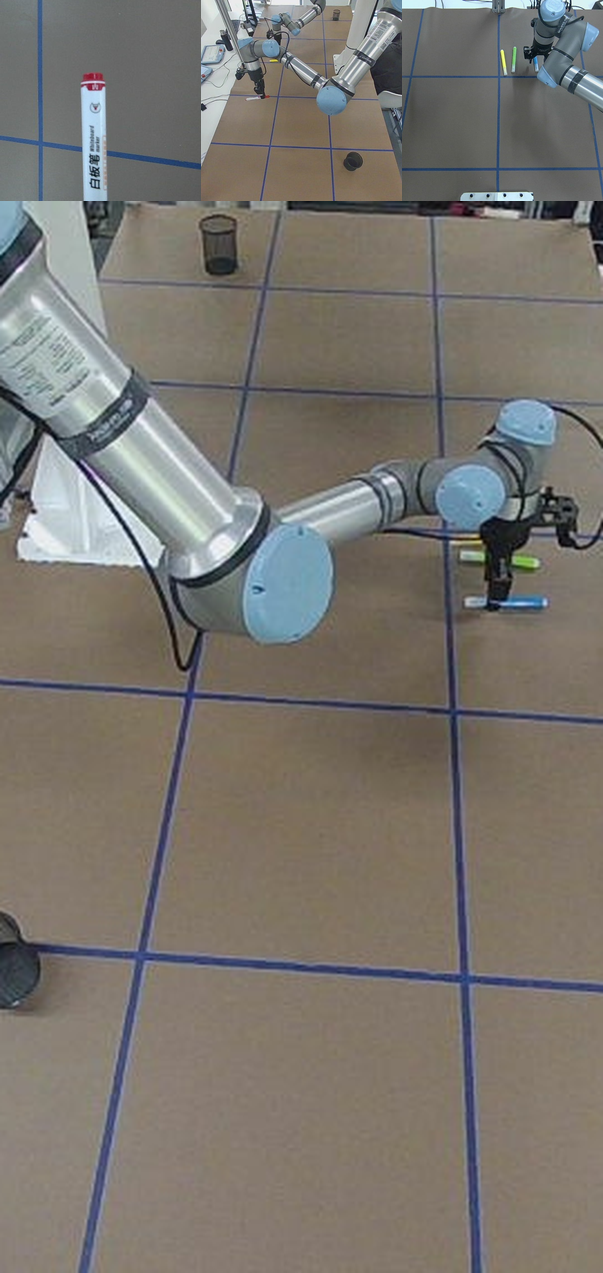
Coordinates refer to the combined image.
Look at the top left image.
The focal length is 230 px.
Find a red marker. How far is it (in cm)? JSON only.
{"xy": [93, 161], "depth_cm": 13.5}
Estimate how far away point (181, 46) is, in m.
0.353
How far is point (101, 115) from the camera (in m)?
0.134
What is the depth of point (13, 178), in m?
0.516
